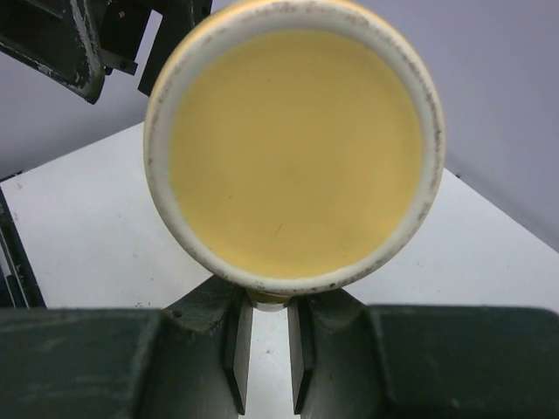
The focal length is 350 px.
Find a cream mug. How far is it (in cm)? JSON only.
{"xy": [245, 22], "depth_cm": 5.5}
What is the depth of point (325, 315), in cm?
7.4
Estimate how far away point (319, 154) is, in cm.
6.4
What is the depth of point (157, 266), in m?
0.533
